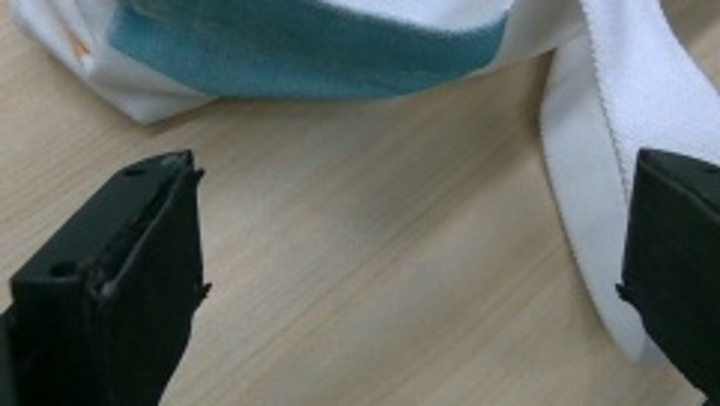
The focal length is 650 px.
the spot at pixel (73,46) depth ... 6 inches.
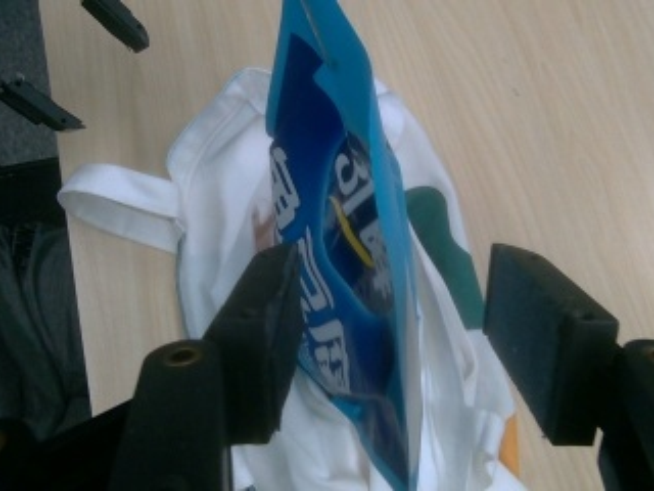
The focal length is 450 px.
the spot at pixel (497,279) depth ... 4 inches.
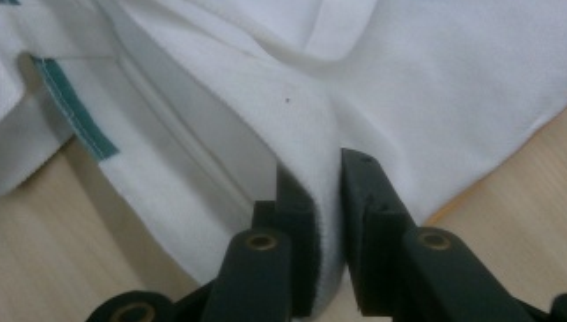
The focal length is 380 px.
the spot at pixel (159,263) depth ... 5 inches.
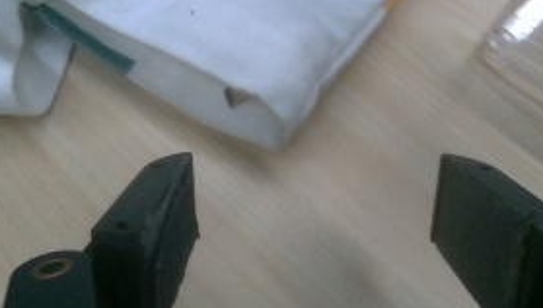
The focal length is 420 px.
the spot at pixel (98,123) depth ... 6 inches.
